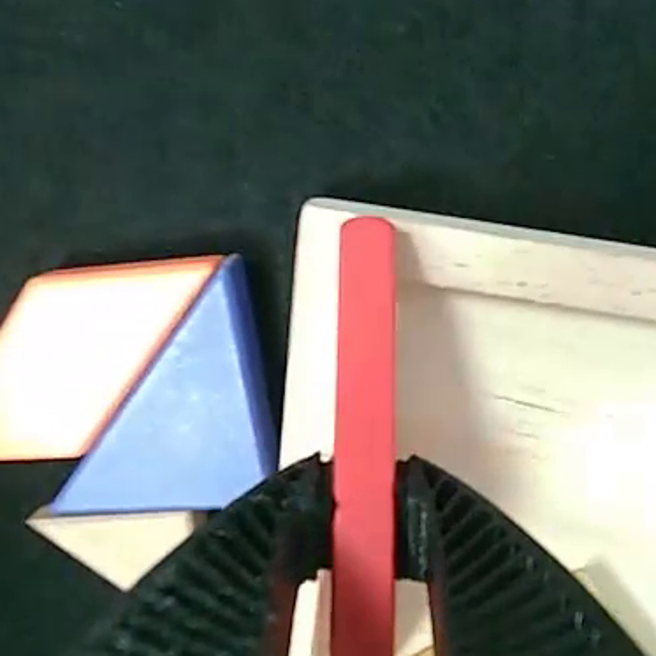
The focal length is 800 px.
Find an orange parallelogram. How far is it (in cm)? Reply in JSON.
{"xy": [67, 359], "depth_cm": 15.0}
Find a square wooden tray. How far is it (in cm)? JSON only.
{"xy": [649, 299], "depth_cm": 13.5}
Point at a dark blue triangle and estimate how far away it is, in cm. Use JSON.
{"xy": [180, 414], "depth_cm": 15.0}
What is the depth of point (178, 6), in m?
0.132
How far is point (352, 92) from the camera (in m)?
0.133
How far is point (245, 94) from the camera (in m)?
0.135
